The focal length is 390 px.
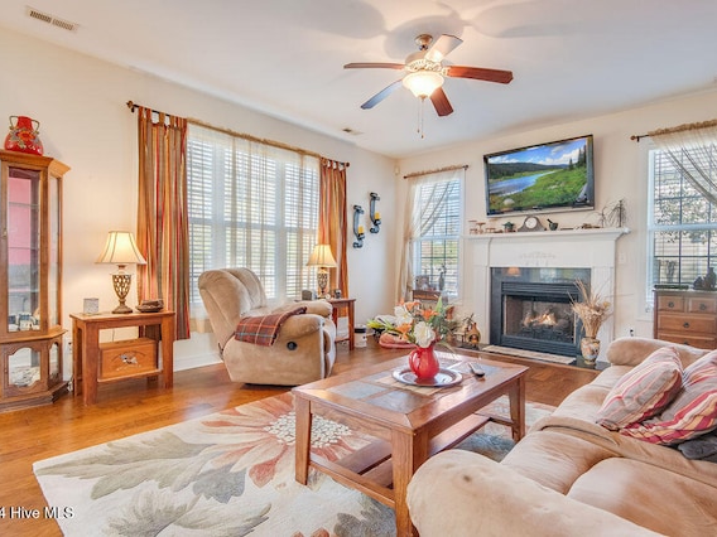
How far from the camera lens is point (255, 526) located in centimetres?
158

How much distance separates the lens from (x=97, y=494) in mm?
1765

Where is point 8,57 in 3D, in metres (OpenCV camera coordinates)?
(-2.64, -1.59, 2.97)

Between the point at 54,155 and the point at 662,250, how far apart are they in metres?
5.80

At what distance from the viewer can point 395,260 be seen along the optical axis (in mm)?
6430

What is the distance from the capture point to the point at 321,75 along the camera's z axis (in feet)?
11.8

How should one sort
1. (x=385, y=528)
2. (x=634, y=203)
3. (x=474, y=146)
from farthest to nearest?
(x=474, y=146) > (x=634, y=203) > (x=385, y=528)

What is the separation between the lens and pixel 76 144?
330 cm

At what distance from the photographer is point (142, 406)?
289 cm

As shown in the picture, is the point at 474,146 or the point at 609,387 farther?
the point at 474,146

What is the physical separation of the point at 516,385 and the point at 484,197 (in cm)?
359

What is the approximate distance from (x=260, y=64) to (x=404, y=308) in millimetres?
2672

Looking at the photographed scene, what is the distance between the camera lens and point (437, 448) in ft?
6.18

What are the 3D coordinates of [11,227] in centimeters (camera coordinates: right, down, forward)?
(-248, -29, 283)

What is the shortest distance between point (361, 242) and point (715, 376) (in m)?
4.67

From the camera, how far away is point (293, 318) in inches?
127

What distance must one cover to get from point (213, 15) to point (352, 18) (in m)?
0.97

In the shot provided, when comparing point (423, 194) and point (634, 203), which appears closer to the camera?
point (634, 203)

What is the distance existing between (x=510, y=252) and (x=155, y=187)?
413 centimetres

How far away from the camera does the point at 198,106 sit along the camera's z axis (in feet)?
13.2

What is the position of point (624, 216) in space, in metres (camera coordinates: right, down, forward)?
(2.93, -0.58, 4.31)

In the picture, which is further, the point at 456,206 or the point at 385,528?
the point at 456,206

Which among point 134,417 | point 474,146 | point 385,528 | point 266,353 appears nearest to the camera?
point 385,528
